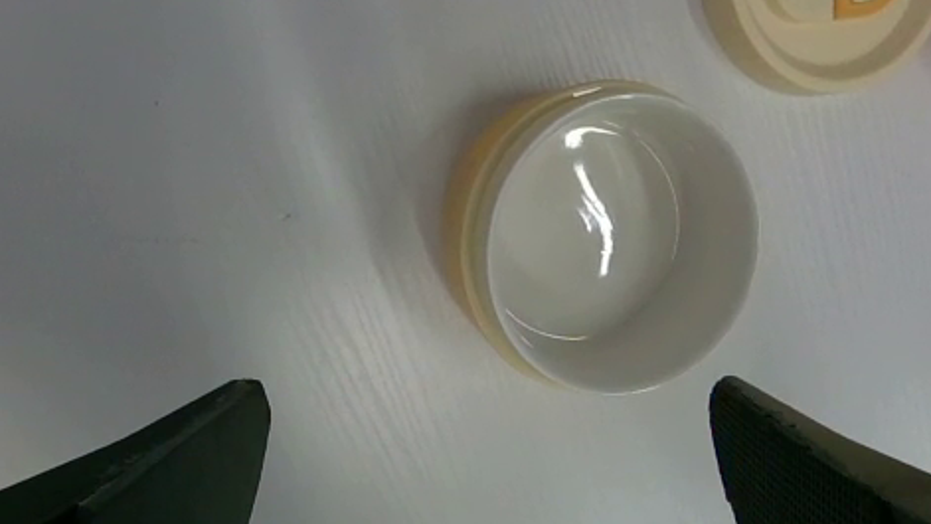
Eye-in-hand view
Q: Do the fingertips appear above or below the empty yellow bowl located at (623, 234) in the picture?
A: below
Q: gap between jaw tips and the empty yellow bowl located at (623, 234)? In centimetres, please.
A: 18.6 cm
